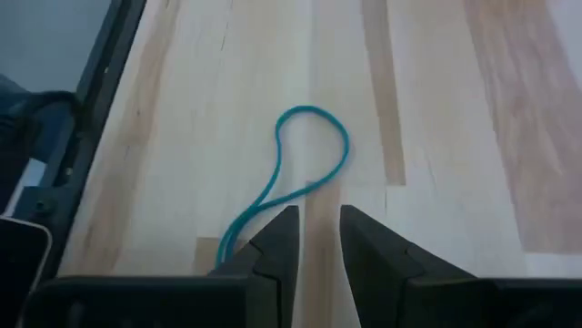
Input: What's the camera depth reading for the point at [105, 53]? Measure in metres.
Output: 0.158 m
Input: How much more depth does the point at [98, 78] have than the point at [379, 175]? Measure in metres.
Output: 0.023 m
Input: Report the depth value at the point at [141, 26]. Measure in metres.
Output: 0.165 m
Input: Would you say the point at [343, 136] lies more than 0.1 m from where the camera is?
Output: Yes
Input: Range to the point at [173, 81]? Measure in metres.
Output: 0.150 m
